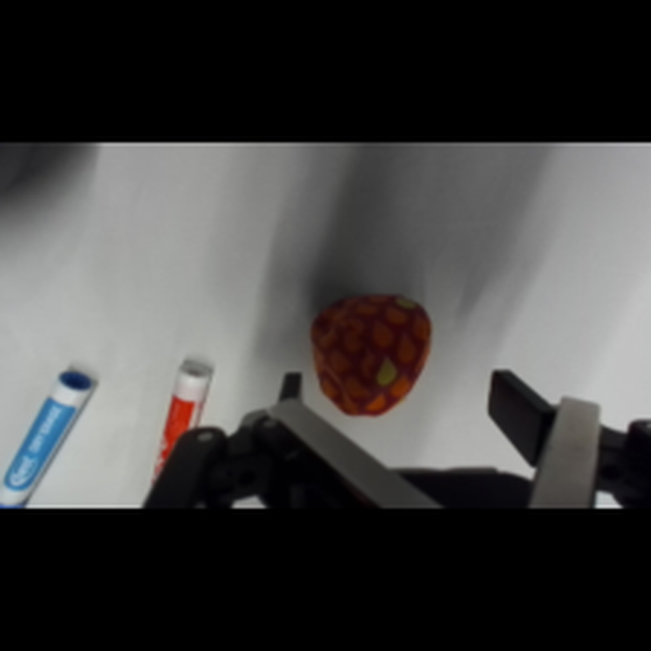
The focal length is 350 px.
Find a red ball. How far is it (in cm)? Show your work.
Pixel: (373, 353)
Endpoints: (372, 294), (372, 414)
Apparent size = 414 − 294 = 120 px
Real size ≈ 5.6 cm
Depth = focal length × real size / apparent size = 350 × 5.6 / 120 = 16.3 cm
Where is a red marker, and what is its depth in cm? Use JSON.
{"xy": [184, 408], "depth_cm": 20.0}
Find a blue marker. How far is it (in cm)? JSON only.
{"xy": [47, 437], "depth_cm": 19.9}
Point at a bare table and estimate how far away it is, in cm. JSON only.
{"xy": [175, 233], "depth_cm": 18.8}
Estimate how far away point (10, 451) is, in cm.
21.5
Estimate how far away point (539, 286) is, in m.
0.210
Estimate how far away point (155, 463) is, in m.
0.223
